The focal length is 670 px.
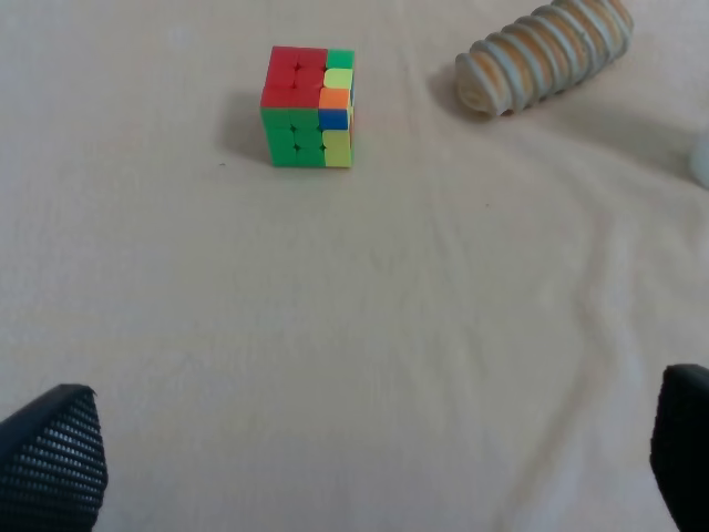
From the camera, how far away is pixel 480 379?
1.258ft

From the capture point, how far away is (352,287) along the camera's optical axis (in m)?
0.416

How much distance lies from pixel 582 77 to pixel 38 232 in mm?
390

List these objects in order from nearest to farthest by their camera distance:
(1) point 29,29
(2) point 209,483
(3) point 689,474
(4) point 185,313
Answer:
(3) point 689,474, (2) point 209,483, (4) point 185,313, (1) point 29,29

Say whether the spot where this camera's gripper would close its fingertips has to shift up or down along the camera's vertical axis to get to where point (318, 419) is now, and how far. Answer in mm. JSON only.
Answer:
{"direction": "down", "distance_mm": 56}

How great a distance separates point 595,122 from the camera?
0.487 m

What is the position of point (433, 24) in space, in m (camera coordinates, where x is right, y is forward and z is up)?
(0.061, 0.545, 0.194)

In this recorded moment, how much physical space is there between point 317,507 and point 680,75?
1.340 feet

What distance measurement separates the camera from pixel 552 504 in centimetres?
34.7

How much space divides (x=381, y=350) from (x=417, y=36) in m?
0.276

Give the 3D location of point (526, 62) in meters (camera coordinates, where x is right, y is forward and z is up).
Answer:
(0.117, 0.469, 0.141)

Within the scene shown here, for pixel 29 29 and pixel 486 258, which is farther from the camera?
pixel 29 29

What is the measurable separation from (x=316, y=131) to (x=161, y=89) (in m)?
0.147

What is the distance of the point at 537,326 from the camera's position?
0.401 m

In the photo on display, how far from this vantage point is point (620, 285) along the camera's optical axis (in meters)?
0.415

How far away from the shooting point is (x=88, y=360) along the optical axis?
15.41 inches

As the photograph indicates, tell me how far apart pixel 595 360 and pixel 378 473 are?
0.141 m

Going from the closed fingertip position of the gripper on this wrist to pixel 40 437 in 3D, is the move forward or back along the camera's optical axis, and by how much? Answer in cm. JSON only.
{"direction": "back", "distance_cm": 2.1}

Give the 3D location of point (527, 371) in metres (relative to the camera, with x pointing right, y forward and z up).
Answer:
(0.097, 0.386, -0.059)

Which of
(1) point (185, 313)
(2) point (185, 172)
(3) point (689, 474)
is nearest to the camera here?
(3) point (689, 474)

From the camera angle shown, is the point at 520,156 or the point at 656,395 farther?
the point at 520,156

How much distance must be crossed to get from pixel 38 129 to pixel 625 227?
410 millimetres

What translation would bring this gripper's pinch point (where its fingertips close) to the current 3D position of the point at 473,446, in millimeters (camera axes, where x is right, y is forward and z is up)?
(58, 244, -68)

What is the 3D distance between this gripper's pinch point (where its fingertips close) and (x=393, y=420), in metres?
0.258

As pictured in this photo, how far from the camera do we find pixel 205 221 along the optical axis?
444mm

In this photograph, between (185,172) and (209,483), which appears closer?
(209,483)

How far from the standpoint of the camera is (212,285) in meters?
0.418
